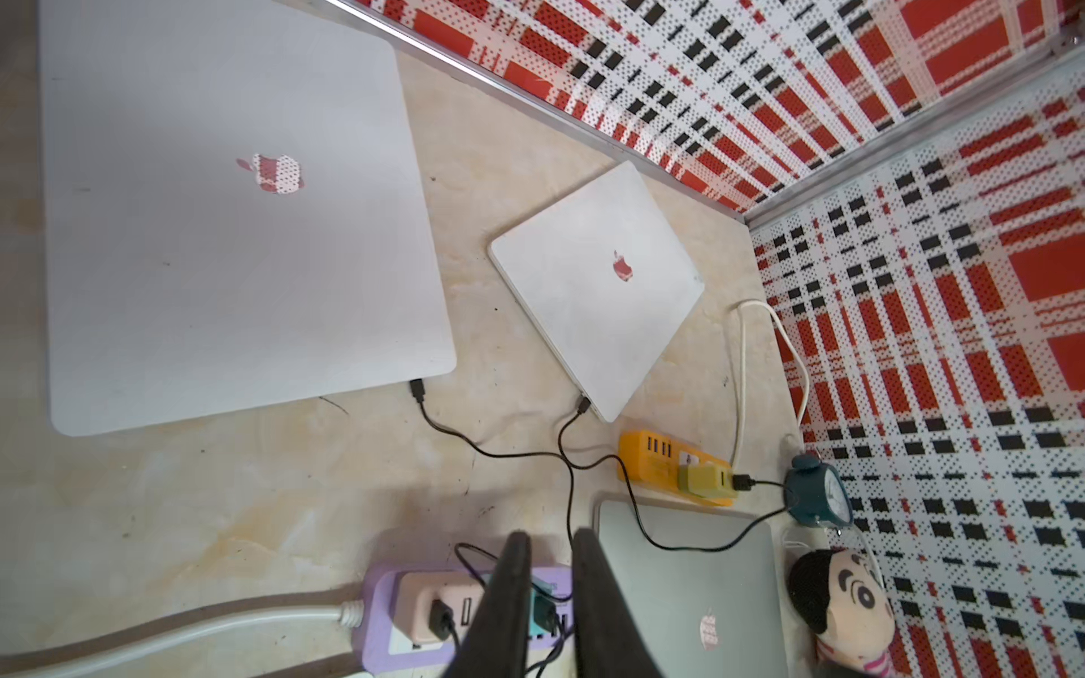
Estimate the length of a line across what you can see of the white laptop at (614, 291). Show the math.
True span ≈ 21.1 cm
Edges: (556, 203), (658, 357)
Apparent span = sqrt((658 - 556)^2 + (357 - 203)^2) = 185 px
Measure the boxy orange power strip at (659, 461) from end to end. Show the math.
True span ≈ 11.3 cm
Edges: (619, 449), (731, 485)
Apparent span = sqrt((731 - 619)^2 + (485 - 449)^2) = 118 px
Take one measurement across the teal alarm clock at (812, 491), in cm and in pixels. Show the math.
True span ≈ 8.3 cm
Edges: (787, 497), (843, 486)
Apparent span = sqrt((843 - 787)^2 + (497 - 486)^2) = 57 px
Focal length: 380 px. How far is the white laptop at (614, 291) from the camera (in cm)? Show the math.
Depth = focal length * true span / apparent span = 380 * 21.1 / 185 = 43.3 cm
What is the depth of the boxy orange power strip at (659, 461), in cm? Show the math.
Depth = focal length * true span / apparent span = 380 * 11.3 / 118 = 36.4 cm
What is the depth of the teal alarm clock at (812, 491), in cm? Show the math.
Depth = focal length * true span / apparent span = 380 * 8.3 / 57 = 55.3 cm
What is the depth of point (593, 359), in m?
0.405
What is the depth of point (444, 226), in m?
0.358
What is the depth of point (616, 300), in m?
0.450
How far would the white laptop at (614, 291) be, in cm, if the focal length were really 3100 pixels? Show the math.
Depth = focal length * true span / apparent span = 3100 * 21.1 / 185 = 353.6 cm
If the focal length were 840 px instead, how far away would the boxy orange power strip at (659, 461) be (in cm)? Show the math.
Depth = focal length * true span / apparent span = 840 * 11.3 / 118 = 80.4 cm
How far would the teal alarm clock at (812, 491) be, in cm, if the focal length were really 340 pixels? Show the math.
Depth = focal length * true span / apparent span = 340 * 8.3 / 57 = 49.5 cm
